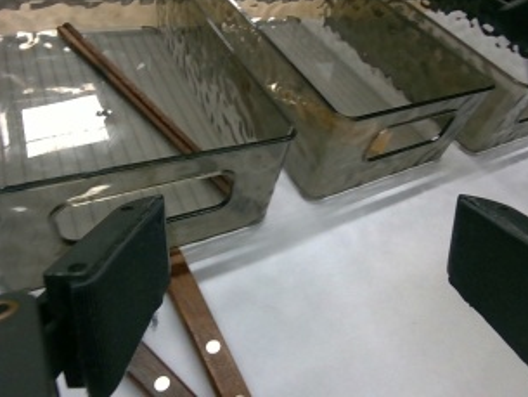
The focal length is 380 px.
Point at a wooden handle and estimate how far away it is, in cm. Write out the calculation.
Position in the image: (227, 378)
Endpoints: (189, 332), (214, 320)
Apparent span = √((214 - 189)² + (332 - 320)²) = 28 px
Physical span ≈ 1.3 cm
Distance = focal length · physical span / apparent span = 380 · 1.3 / 28 = 17.6 cm
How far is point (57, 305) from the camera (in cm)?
6.4
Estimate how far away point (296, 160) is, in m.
0.262
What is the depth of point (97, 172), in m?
0.151
